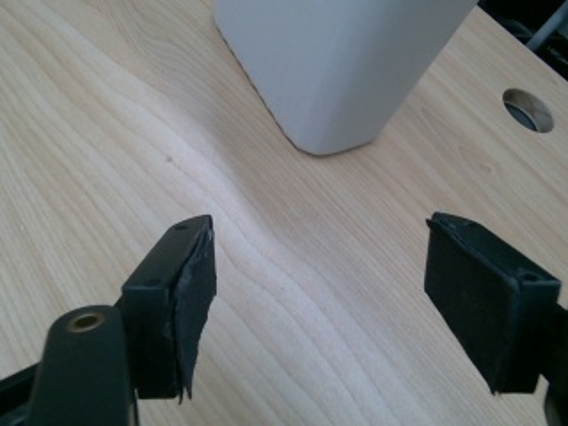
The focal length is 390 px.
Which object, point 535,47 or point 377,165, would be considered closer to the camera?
point 377,165

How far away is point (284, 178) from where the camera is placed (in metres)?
0.220

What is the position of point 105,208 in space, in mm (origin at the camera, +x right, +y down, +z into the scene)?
(-85, -2, 185)

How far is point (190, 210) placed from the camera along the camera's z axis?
0.642 feet

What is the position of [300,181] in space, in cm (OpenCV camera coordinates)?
(1.0, -1.8, 22.2)

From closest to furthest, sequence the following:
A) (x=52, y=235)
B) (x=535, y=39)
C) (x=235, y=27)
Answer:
(x=52, y=235) < (x=235, y=27) < (x=535, y=39)

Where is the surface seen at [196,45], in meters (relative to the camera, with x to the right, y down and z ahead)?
(-0.058, -0.111, 0.255)

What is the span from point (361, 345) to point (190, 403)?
3.19 inches

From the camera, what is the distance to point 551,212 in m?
0.265

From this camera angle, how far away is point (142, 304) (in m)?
0.067

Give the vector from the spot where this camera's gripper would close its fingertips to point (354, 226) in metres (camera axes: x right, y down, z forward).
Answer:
(0.029, 0.001, 0.104)

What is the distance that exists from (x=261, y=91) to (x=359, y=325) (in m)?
0.149

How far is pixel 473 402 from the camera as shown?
0.185 metres

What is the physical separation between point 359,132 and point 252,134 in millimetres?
63

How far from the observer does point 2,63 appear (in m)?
0.210

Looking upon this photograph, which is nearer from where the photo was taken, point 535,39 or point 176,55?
point 176,55

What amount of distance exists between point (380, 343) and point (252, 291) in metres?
0.067

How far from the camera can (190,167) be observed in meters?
0.208

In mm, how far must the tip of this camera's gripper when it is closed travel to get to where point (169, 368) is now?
57

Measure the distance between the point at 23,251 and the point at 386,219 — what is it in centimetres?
18.1

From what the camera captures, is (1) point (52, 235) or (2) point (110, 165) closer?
(1) point (52, 235)

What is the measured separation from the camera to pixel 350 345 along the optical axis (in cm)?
18.3

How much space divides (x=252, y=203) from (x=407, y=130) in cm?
12.9

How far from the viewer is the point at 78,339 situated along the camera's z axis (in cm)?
6.0

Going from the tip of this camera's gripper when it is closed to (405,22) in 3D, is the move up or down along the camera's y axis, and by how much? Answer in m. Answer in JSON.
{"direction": "up", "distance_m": 0.083}

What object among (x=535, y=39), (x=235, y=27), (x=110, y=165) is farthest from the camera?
(x=535, y=39)

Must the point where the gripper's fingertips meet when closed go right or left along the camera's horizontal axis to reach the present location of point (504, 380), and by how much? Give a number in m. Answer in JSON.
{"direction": "right", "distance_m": 0.031}
